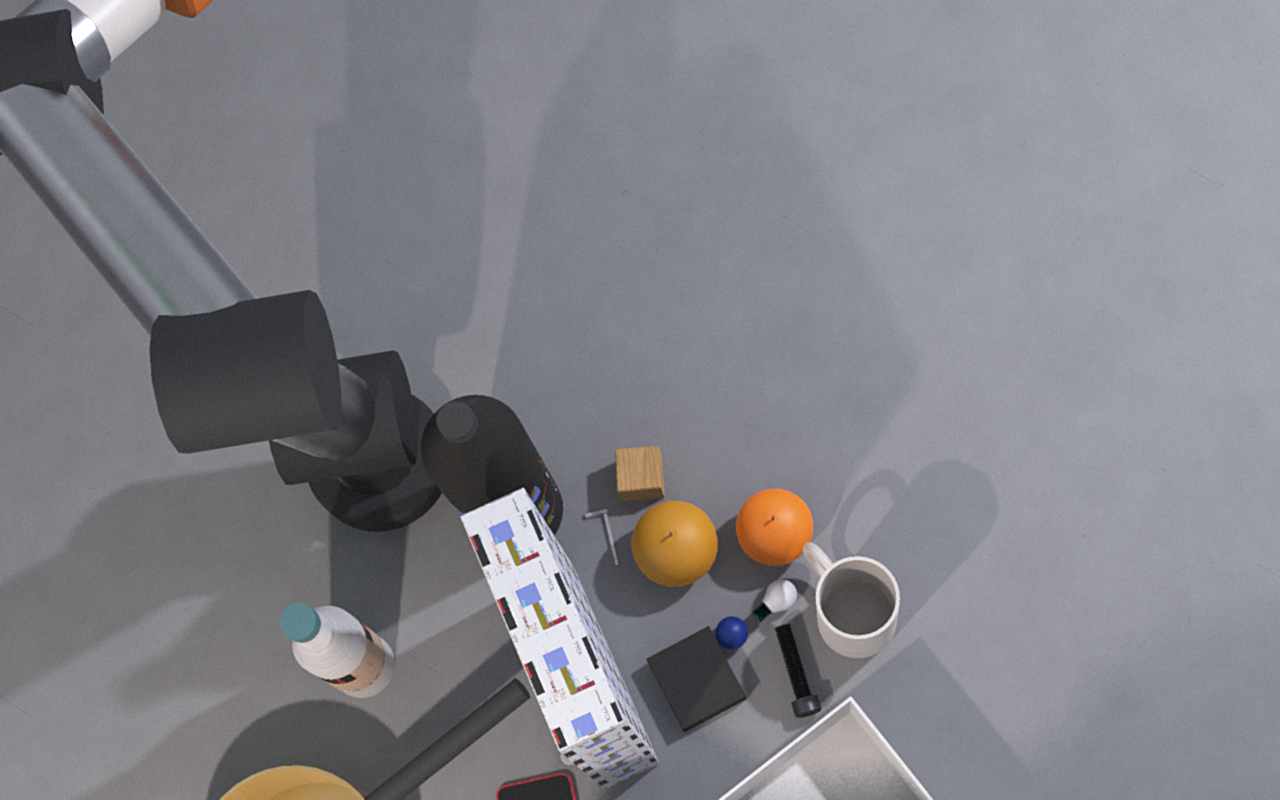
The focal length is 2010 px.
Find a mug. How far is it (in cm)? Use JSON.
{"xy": [854, 603], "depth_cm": 182.3}
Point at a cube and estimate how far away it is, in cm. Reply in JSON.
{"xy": [639, 473], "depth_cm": 183.9}
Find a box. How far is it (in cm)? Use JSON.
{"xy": [559, 641], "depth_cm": 154.1}
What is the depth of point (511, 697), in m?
1.708
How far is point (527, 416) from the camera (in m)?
1.908
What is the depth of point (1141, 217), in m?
1.904
